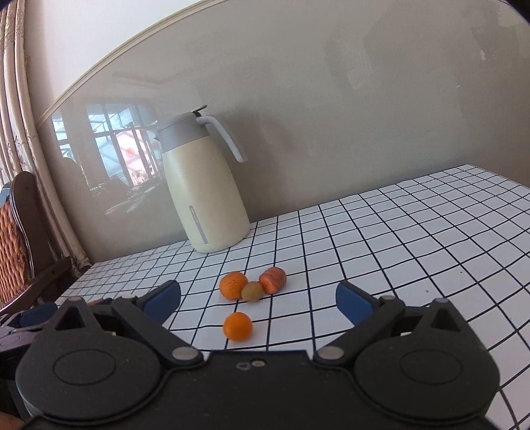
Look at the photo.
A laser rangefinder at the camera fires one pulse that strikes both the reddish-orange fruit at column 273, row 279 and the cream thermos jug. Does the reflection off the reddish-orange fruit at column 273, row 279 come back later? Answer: no
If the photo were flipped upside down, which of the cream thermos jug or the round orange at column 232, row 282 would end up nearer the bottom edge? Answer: the cream thermos jug
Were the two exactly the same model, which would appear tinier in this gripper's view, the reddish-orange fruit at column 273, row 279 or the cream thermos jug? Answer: the cream thermos jug
